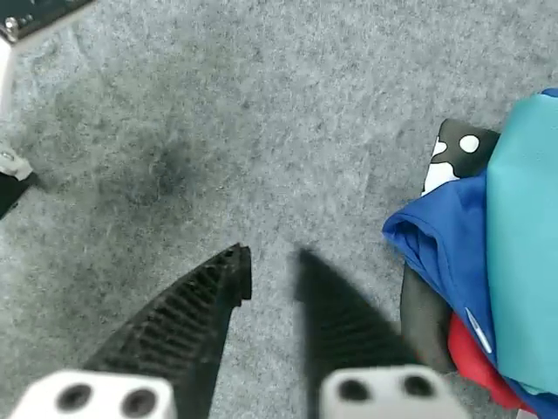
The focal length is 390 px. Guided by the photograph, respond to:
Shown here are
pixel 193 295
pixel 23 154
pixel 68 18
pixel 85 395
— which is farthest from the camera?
pixel 23 154

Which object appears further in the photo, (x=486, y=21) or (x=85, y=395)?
(x=486, y=21)

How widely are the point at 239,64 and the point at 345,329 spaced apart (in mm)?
189

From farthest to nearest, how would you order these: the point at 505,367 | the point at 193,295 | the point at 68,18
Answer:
the point at 505,367 > the point at 68,18 > the point at 193,295

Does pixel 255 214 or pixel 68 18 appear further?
pixel 255 214

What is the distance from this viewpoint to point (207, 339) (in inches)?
3.72

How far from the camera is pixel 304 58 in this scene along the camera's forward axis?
0.794ft

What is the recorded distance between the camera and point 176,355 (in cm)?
8.7

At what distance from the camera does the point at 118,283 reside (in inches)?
9.57

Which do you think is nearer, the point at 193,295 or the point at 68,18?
the point at 193,295

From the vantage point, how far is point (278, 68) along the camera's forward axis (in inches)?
9.51

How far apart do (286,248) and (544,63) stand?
19.7 centimetres

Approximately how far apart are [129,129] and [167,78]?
0.039 meters

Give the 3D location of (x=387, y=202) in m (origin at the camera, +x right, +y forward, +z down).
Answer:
(0.071, 0.247, -0.001)

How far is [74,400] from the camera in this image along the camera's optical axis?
0.073 meters

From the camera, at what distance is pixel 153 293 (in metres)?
0.245

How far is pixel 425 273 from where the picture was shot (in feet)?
0.716

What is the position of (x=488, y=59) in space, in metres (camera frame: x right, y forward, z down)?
(0.133, 0.245, -0.089)

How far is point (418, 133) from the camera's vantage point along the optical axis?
246 mm

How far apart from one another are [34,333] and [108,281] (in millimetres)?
56

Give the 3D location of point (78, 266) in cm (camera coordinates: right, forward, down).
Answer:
(-11.9, 24.2, 3.8)

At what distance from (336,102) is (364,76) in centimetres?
2.4

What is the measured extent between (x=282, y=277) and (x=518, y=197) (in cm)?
13.4
